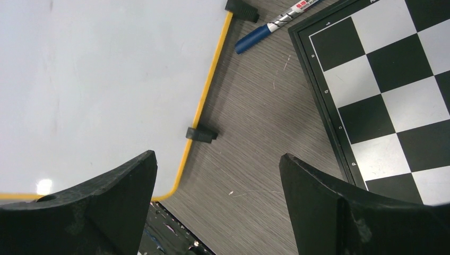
the checkered board located at (392, 79) L-R distance from jaws - Right 5.7 inches.
the blue-capped marker located at (273, 25) L-R distance from jaws - Right 2.2 inches.
